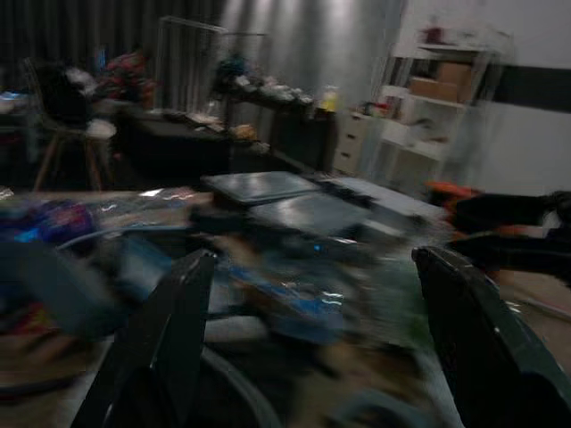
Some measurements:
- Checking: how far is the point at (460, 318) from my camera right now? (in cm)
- ~8.0 centimeters
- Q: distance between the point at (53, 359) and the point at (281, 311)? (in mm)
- ~162 millimeters
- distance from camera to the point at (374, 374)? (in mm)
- ~284 millimeters
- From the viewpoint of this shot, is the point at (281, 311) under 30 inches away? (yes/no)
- Yes
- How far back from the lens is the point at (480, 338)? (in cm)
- ~7.3 centimeters
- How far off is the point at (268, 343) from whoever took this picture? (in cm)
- ~27.9 centimeters
